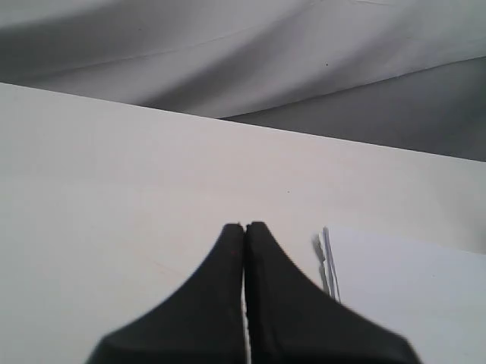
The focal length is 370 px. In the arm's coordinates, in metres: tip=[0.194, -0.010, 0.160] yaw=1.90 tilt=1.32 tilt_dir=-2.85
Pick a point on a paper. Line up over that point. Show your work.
Paper: at (410, 288)
Where the gripper would land: below the picture
Gap right in the picture: about 0.204 m
Gap up in the picture: about 0.164 m
Picture right, in the arm's axes = (cos(yaw), sin(yaw)) = (cos(1.90), sin(1.90)) = (-0.323, 0.946)
Picture up, in the arm's axes = (-sin(yaw), cos(yaw)) = (-0.946, -0.323)
Move = gap right * picture right + gap up * picture up = 0.204 * (-0.323, 0.946) + 0.164 * (-0.946, -0.323) = (-0.221, 0.140) m
Goal = tip + move = (0.194, -0.010) + (-0.221, 0.140) = (-0.027, 0.130) m
Distance to move = sqrt((-0.221)^2 + 0.140^2) = 0.262 m
Already lined up (within 0.02 m)? 0.262 >= 0.02, so no
